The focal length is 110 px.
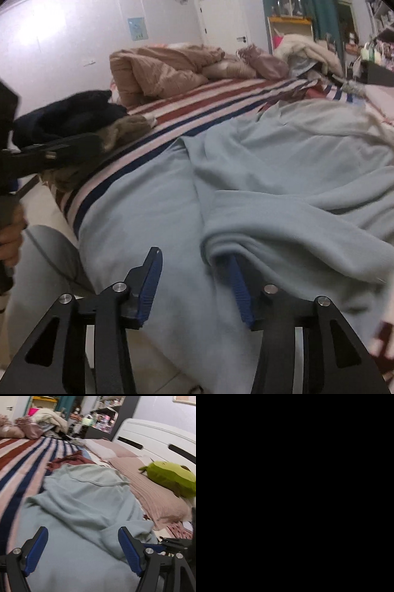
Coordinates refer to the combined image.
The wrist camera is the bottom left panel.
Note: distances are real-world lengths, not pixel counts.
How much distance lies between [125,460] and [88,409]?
8.893ft

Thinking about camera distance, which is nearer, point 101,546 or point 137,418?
point 101,546

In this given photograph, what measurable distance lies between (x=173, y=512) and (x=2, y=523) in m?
0.593

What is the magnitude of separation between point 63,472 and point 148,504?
373mm

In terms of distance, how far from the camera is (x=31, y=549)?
0.067 metres

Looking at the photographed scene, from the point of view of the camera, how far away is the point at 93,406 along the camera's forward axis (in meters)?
2.465

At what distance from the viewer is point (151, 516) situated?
412 mm

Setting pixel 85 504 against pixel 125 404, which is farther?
pixel 125 404

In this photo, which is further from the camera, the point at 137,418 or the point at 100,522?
the point at 137,418

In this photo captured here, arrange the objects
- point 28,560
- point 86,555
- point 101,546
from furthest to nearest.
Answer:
point 101,546, point 86,555, point 28,560

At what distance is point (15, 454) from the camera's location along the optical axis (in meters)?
0.456

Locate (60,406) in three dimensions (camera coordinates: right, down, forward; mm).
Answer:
(-845, -2210, 2100)

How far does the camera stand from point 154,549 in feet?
0.609

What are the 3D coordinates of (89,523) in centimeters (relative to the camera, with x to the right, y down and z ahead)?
(-1.6, 6.3, 23.6)

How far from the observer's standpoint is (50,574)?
134 mm

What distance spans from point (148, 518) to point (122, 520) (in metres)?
0.162

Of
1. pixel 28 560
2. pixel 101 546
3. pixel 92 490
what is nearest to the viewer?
pixel 28 560

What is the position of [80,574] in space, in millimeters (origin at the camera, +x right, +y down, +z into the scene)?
(-25, 136, 157)

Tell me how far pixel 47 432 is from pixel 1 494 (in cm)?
176.7

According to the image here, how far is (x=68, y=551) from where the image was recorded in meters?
0.183

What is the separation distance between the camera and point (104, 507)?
1.092 ft

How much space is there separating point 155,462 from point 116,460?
0.325 metres

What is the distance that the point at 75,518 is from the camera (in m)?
0.229
